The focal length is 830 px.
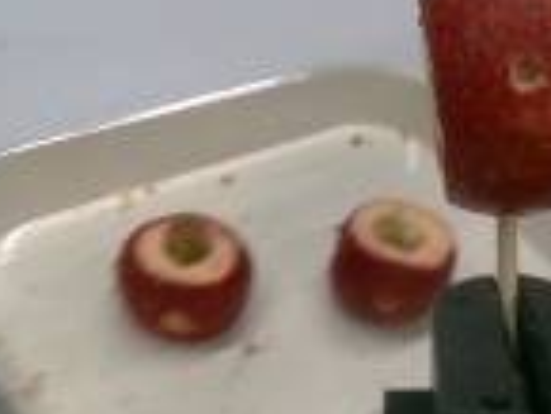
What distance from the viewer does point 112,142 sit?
0.217m

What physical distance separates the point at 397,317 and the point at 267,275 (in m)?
0.035

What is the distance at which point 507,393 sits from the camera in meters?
0.077

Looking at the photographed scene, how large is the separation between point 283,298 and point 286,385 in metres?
0.026

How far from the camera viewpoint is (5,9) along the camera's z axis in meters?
0.280

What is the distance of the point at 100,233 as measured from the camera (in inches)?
8.33

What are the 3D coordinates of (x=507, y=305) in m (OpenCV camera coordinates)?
(0.028, 0.012, 0.095)

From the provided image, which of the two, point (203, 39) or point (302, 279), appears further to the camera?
point (203, 39)

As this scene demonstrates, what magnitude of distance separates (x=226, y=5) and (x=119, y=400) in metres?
0.167

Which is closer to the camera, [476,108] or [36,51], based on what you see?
[476,108]

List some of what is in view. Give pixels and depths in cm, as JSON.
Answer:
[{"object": "tray", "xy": [55, 157], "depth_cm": 21.0}]

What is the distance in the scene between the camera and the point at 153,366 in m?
0.184

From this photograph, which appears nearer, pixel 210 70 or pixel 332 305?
pixel 332 305

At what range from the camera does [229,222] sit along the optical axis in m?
0.219

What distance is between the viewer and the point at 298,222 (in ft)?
0.731

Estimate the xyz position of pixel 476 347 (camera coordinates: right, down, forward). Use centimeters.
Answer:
(2.2, 1.5, 8.6)

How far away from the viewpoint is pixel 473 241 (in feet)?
0.741
